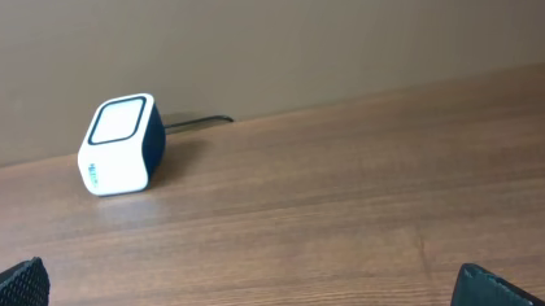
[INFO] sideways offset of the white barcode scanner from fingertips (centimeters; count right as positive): -15.8
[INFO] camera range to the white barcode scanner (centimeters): 51.1
